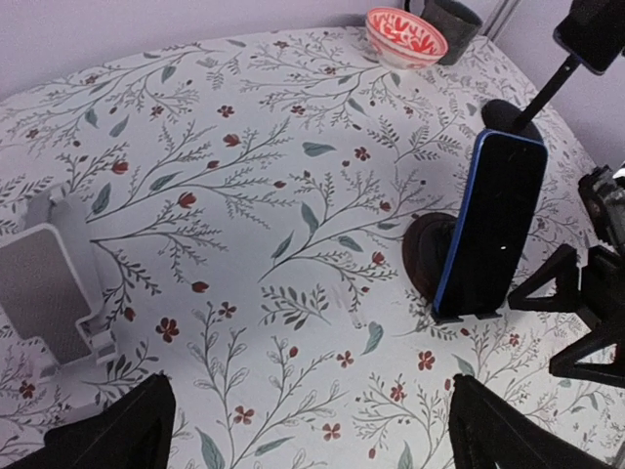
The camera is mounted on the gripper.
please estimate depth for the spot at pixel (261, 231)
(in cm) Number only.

26.2

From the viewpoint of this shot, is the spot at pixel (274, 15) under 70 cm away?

Yes.

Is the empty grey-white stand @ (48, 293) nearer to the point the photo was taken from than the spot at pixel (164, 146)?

Yes.

